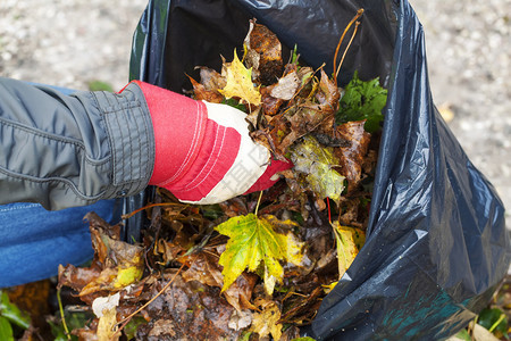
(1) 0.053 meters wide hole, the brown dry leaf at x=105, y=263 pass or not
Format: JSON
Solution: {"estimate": false}
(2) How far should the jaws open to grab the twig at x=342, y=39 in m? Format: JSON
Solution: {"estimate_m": 0.003}
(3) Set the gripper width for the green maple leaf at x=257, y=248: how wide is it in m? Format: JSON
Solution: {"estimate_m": 0.086}
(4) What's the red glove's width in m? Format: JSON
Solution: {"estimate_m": 0.113}
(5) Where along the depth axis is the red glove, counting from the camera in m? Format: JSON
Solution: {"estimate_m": 0.701}
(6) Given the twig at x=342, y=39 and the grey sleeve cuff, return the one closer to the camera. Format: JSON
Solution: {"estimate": "grey sleeve cuff"}
